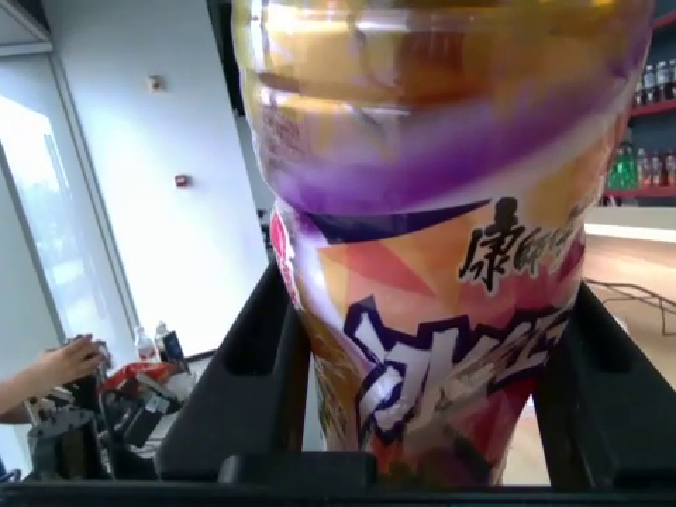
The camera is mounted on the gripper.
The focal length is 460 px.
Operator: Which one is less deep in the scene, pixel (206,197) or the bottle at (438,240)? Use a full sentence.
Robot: Between pixel (206,197) and the bottle at (438,240), the one closer to the camera is the bottle at (438,240).
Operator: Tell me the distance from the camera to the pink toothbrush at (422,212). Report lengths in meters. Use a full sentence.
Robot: I can't tell, because I don't see any pink toothbrush.
